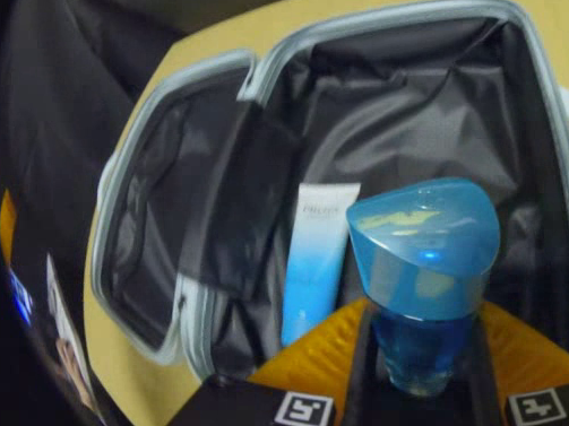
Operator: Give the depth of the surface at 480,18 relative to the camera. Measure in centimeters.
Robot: 24.7cm or so.
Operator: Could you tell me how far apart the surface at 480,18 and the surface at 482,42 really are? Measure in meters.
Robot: Best guess: 0.025m.
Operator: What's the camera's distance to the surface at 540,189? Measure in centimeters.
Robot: Roughly 19.8cm.
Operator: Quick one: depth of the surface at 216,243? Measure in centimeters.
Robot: Maybe 27.2cm.
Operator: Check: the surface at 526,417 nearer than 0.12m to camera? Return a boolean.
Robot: True
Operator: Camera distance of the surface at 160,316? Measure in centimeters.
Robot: Approximately 35.2cm.
